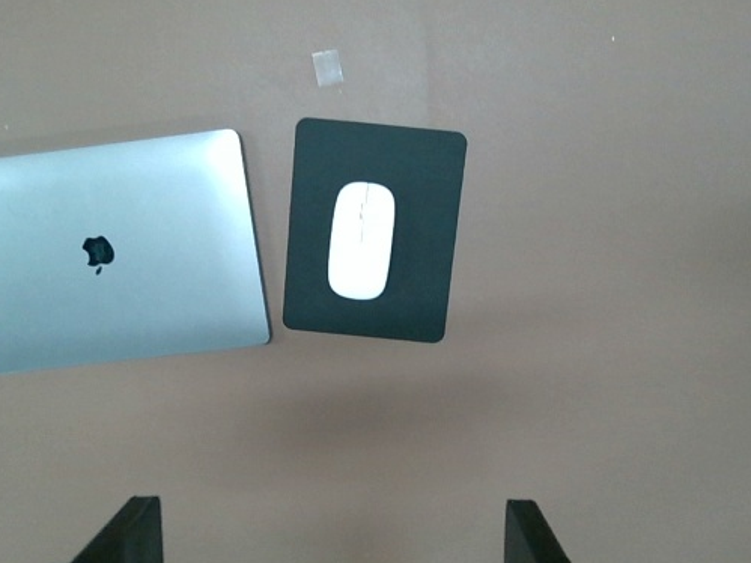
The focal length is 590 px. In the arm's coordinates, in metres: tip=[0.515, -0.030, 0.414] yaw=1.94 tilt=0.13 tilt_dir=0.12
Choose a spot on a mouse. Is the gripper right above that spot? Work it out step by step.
Mouse: at (360, 240)
Spot straight below the gripper: (374, 268)
Error right in the picture: about -0.013 m
Error up in the picture: about 0.028 m
Picture right, in the arm's axes = (cos(yaw), sin(yaw)) = (cos(1.94), sin(1.94)) = (-0.361, 0.933)
Picture up, in the arm's axes = (-sin(yaw), cos(yaw)) = (-0.933, -0.361)
Move = error right * picture right + error up * picture up = -0.013 * (-0.361, 0.933) + 0.028 * (-0.933, -0.361) = (-0.021, -0.022) m
New position = tip + move = (0.515, -0.030) + (-0.021, -0.022) = (0.494, -0.052) m
Distance to move = sqrt((-0.021)^2 + (-0.022)^2) = 0.030 m
Lined up (within 0.02 m)? 0.030 >= 0.02, so no
